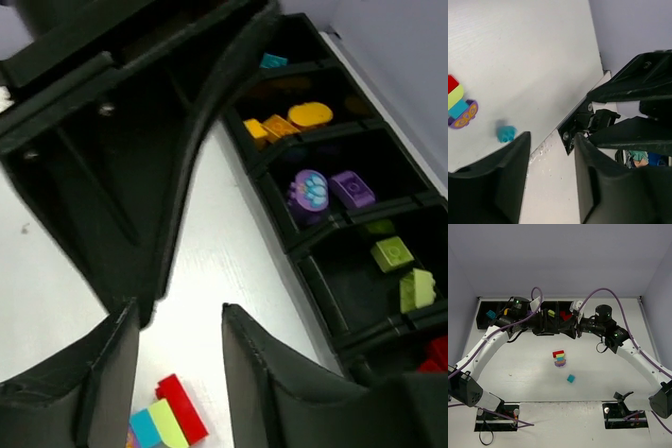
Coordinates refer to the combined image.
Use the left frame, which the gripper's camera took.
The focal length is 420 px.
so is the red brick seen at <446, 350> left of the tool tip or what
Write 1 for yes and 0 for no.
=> 0
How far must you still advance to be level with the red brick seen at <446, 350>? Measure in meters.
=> 0.124 metres
